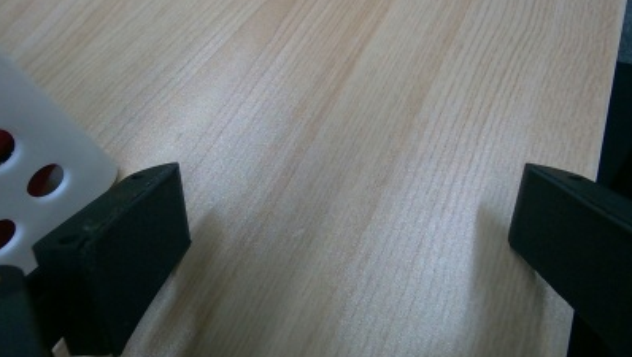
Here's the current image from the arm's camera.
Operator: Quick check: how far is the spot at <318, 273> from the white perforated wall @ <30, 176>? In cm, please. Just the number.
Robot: 7.2
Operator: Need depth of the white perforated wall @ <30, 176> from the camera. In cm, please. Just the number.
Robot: 7.7
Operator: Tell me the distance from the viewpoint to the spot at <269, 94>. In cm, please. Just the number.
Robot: 11.9
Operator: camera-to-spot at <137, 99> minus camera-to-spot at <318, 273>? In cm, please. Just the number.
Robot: 2.4
